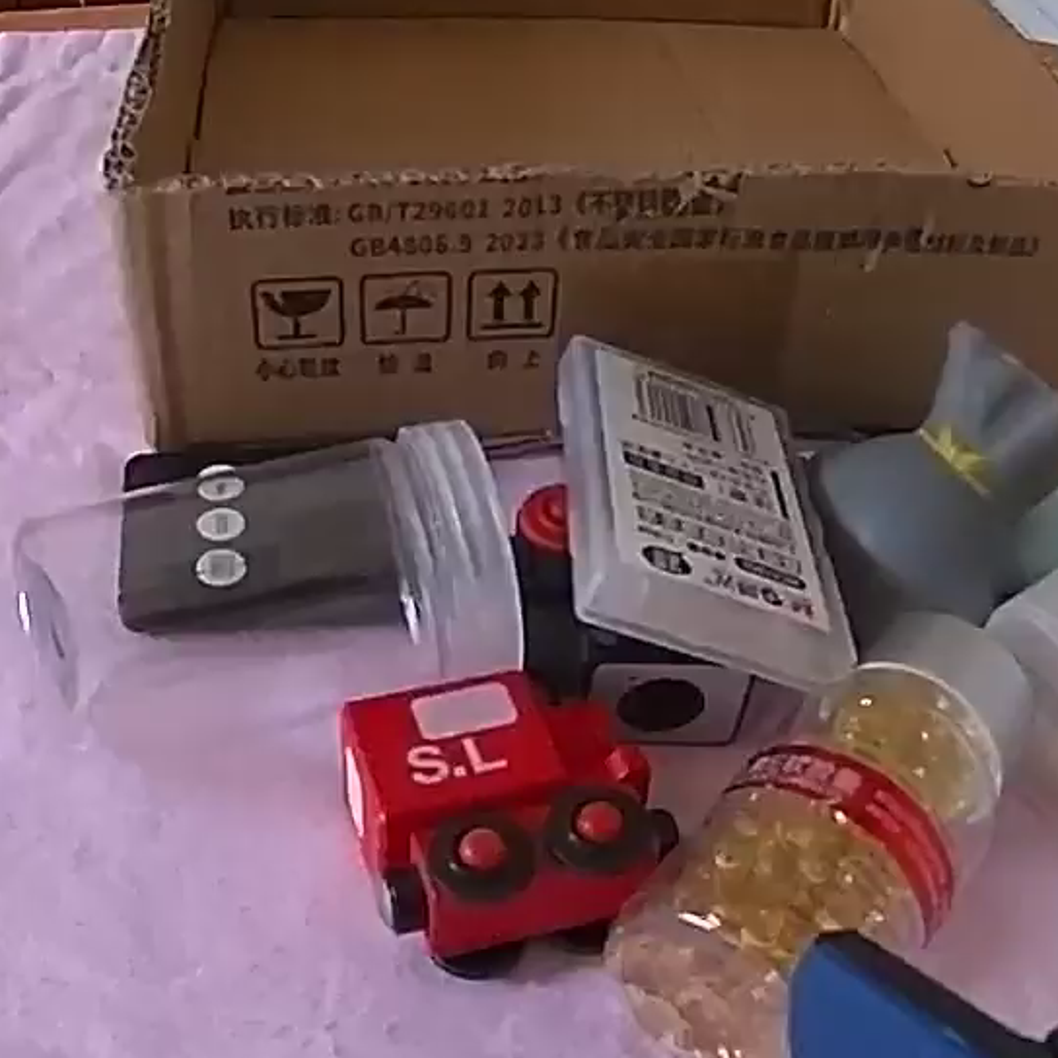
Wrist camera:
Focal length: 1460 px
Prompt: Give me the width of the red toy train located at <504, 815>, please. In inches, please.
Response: Roughly 2.1 in.

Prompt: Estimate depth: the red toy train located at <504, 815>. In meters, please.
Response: I'd estimate 0.248 m.

